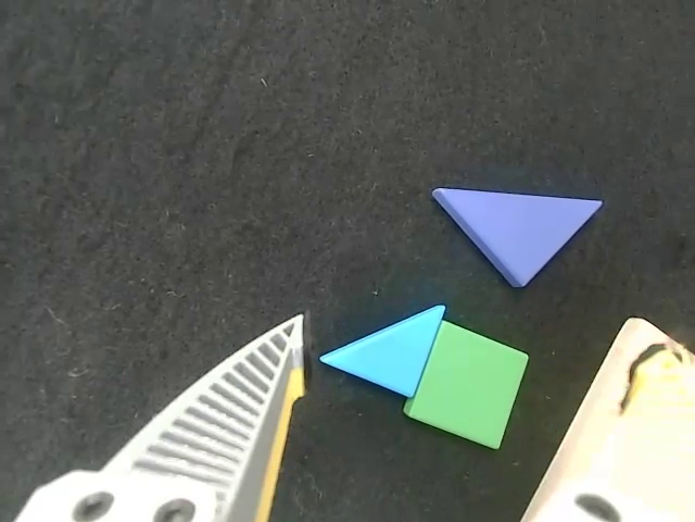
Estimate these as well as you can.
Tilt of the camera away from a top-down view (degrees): 11°
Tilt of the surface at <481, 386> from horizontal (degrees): 0°
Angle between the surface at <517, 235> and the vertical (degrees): 88°
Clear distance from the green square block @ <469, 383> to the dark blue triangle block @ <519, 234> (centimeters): 2.1 cm
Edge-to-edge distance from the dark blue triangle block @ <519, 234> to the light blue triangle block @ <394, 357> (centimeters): 2.5 cm
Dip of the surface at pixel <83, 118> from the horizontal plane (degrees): 0°
